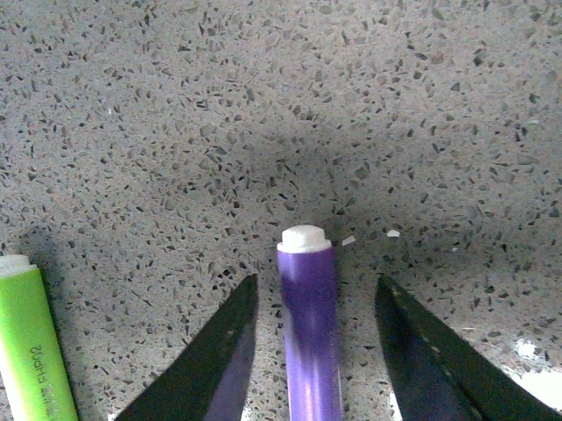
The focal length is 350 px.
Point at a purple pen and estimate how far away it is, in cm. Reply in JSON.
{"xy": [309, 325], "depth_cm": 9.4}
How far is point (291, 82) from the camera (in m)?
0.098
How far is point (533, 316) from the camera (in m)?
0.095
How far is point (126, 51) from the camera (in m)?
0.105
